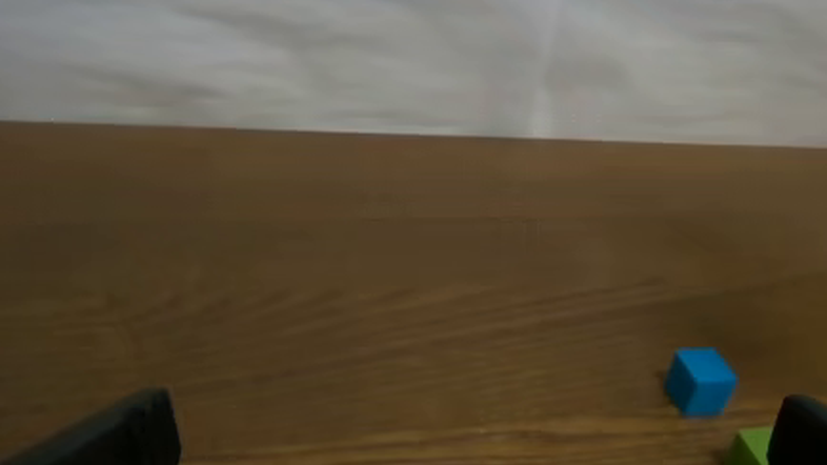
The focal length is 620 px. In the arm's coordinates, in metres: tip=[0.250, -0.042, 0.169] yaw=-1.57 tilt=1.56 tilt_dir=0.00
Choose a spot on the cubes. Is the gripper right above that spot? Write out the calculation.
Cubes: at (700, 378)
Going straight down, the gripper lands: below the image
Error right in the image ≈ 0.142 m
Error up in the image ≈ 0.205 m
Image right, in the arm's axes = (cos(yaw), sin(yaw)) = (cos(-1.57), sin(-1.57)) = (0.001, -1.000)
Image up, in the arm's axes = (-sin(yaw), cos(yaw)) = (1.000, 0.001)
Move = error right × image right + error up × image up = 0.142 × (0.001, -1.000) + 0.205 × (1.000, 0.001) = (0.205, -0.142) m
Goal = tip + move = (0.250, -0.042) + (0.205, -0.142) = (0.455, -0.184) m
Length of the move = √(0.205² + (-0.142)²) = 0.249 m
Lined up (within 0.02 m)? 0.249 ≥ 0.02, so no
